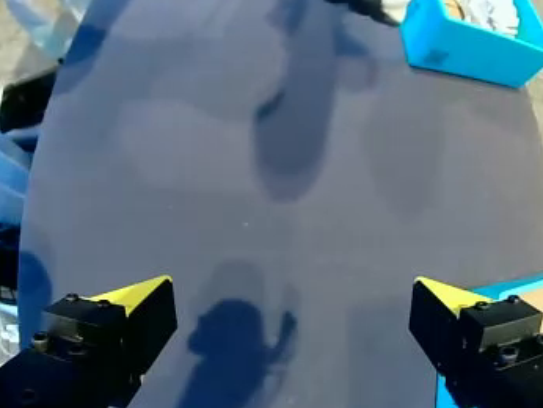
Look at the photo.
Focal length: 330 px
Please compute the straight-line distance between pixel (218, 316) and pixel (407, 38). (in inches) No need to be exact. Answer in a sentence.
A string stretched from pixel (218, 316) to pixel (407, 38) would measure 23 in.
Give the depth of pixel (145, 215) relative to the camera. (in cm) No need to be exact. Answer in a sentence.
Pixel (145, 215) is at a depth of 44 cm.
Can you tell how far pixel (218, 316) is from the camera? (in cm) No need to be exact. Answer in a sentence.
The estimated depth of pixel (218, 316) from the camera is 42 cm.
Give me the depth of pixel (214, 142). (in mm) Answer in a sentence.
The camera sees pixel (214, 142) at a depth of 472 mm.
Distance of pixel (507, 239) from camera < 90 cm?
yes
